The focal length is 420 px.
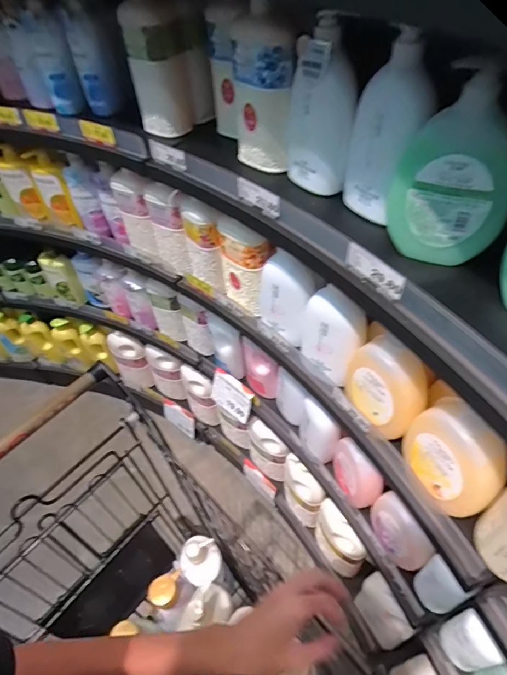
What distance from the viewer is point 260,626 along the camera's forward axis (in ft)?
1.351

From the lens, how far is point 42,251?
1299 millimetres

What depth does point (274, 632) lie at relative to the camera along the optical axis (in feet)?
1.341

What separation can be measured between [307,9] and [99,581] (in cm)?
97.0

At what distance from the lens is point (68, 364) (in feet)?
5.518

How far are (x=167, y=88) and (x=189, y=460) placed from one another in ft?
3.830

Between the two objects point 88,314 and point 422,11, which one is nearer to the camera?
point 422,11

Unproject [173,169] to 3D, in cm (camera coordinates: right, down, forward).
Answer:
(-15.2, -32.2, 79.8)

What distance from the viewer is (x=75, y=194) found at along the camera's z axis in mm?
1095

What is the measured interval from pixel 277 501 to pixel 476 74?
119.2cm

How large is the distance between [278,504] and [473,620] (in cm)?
71.0

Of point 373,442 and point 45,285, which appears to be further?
point 45,285

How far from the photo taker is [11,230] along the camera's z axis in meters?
1.224

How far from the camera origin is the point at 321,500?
109.6 centimetres

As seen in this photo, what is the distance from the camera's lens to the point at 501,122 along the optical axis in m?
0.431

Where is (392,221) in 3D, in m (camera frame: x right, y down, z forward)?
(0.182, -0.151, 0.544)

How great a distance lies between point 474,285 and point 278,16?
48.3 centimetres

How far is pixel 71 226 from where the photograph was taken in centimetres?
116.0

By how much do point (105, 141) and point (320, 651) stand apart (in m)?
0.939

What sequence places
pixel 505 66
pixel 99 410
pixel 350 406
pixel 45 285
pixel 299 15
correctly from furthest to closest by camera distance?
1. pixel 99 410
2. pixel 45 285
3. pixel 350 406
4. pixel 299 15
5. pixel 505 66

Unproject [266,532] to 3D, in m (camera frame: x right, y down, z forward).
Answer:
(0.045, 0.659, 1.409)

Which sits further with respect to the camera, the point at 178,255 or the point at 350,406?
the point at 178,255

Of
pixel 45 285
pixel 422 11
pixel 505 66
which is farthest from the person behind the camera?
pixel 45 285
